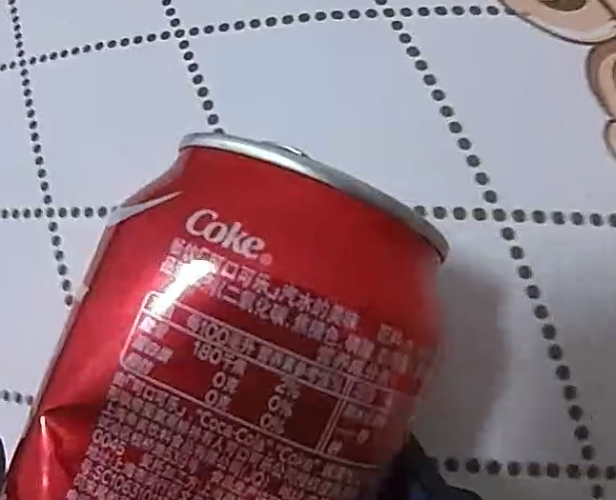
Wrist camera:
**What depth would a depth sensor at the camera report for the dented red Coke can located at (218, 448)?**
75 mm

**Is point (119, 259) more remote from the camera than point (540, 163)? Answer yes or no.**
no

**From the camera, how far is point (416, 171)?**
140 mm

